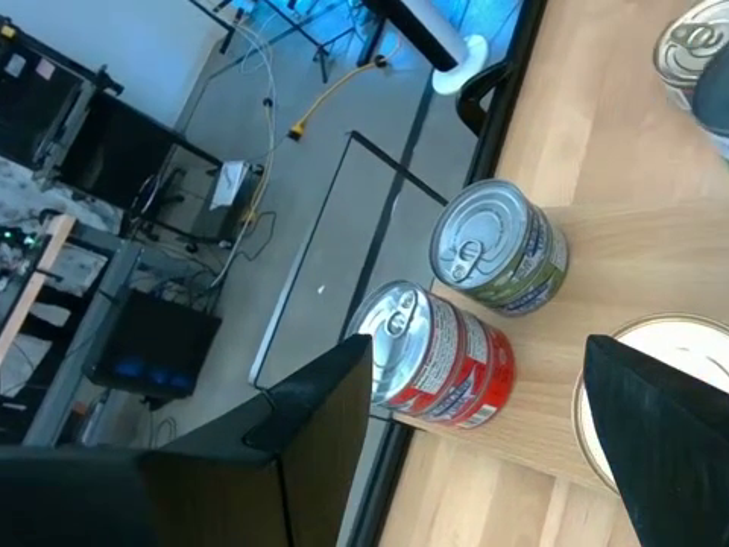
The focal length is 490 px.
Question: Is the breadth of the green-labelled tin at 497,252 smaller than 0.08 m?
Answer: no

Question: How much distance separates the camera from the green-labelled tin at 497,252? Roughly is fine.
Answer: 33 cm

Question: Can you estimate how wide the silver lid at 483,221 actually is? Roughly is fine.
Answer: 8 cm

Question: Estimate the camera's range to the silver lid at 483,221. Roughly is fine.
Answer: 35 cm

